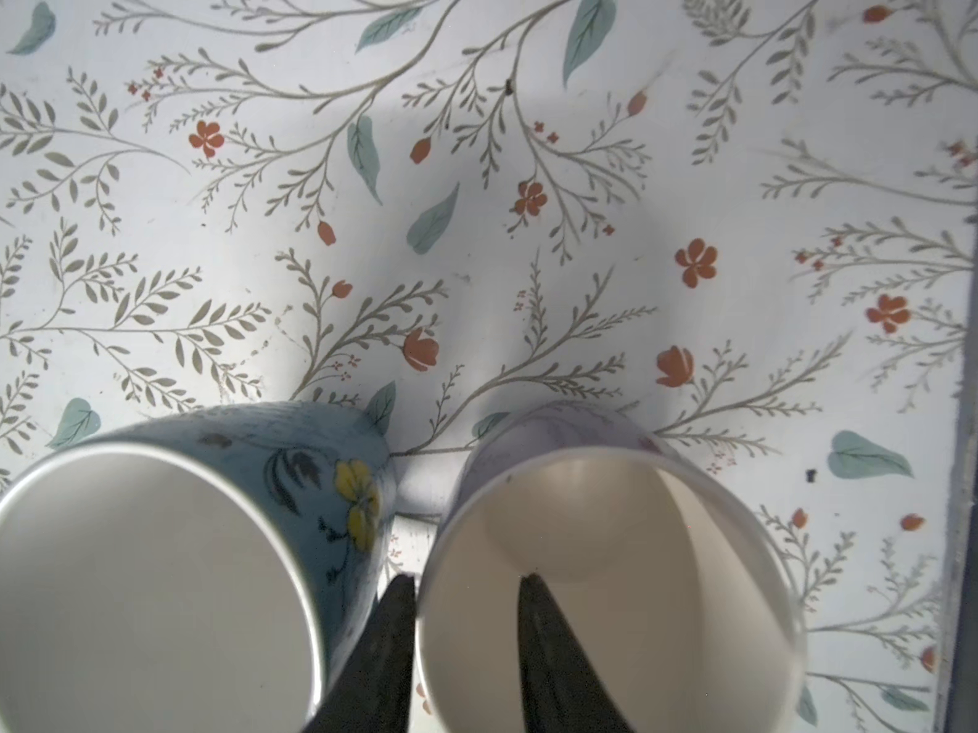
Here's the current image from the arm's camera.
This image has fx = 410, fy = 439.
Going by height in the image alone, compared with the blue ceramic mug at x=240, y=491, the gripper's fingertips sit lower.
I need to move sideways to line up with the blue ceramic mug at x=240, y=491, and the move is 4 cm to the left.
